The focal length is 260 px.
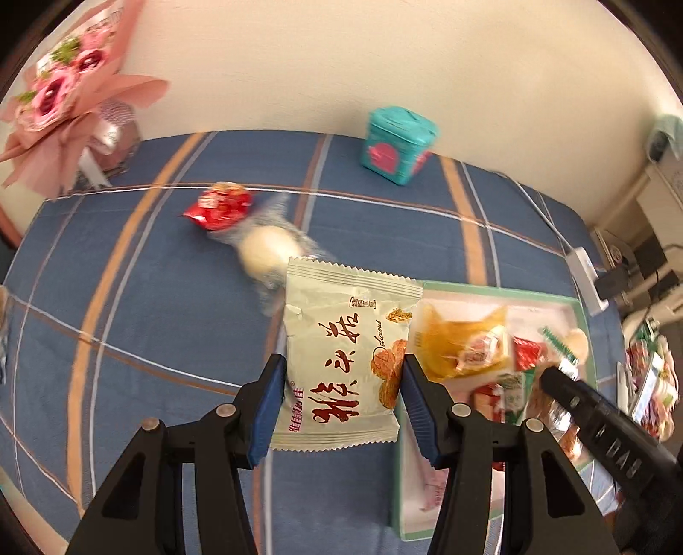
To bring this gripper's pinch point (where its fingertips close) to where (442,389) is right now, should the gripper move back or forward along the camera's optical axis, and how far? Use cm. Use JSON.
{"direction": "back", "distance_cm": 4.1}

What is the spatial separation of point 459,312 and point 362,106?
331mm

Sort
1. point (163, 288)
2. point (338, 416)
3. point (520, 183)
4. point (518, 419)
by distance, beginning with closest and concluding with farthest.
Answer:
point (338, 416) < point (518, 419) < point (163, 288) < point (520, 183)

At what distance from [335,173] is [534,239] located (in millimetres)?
324

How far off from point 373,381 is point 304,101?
0.405 m

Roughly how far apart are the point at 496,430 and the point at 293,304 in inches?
3.74

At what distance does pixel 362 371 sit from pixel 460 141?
1.424 ft

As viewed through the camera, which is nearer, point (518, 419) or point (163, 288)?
point (518, 419)

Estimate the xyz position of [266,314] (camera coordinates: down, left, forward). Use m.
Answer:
(0.020, 0.067, 0.233)

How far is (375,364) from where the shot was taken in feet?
0.359

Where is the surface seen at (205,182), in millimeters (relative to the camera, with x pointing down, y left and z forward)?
(-149, 181, 296)

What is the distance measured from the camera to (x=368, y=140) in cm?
30.2

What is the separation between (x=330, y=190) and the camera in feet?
1.005

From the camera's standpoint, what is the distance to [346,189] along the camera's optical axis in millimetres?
311

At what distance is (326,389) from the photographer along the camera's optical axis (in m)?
0.105

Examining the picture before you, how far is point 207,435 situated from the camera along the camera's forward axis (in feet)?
0.205

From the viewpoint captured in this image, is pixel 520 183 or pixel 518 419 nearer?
pixel 518 419

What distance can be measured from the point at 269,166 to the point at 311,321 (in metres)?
0.288

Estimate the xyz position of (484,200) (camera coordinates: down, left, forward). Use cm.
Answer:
(-14.4, -22.4, 34.5)

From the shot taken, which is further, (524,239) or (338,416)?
(524,239)

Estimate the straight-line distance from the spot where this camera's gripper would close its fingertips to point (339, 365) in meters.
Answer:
0.023

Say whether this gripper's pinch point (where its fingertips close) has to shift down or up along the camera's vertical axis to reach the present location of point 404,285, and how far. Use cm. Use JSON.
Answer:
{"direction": "up", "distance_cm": 3.8}

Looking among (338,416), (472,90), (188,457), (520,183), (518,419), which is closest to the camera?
(188,457)

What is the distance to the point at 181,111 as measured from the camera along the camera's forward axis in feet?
1.025

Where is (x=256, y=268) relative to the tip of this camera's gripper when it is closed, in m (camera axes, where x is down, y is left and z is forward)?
(-0.056, 0.072, 0.088)

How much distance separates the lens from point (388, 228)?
0.290 metres

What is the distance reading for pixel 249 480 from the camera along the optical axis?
16.7cm
